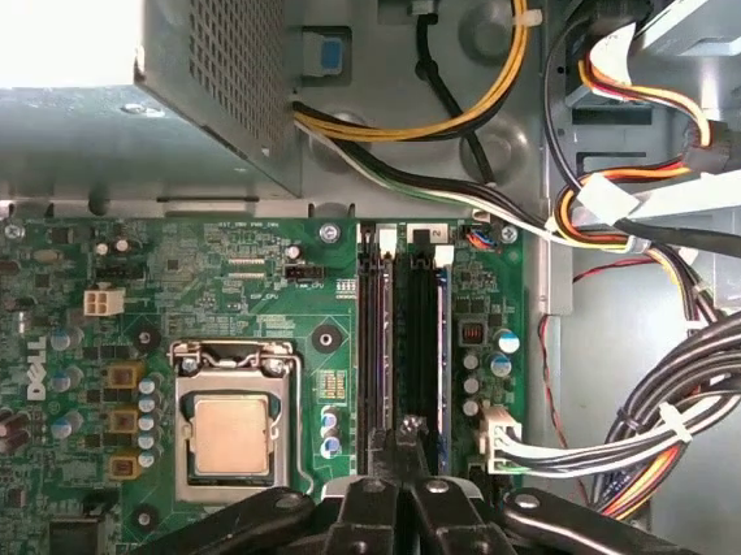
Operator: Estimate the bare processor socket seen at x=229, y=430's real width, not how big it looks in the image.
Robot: 0.031 m or so.
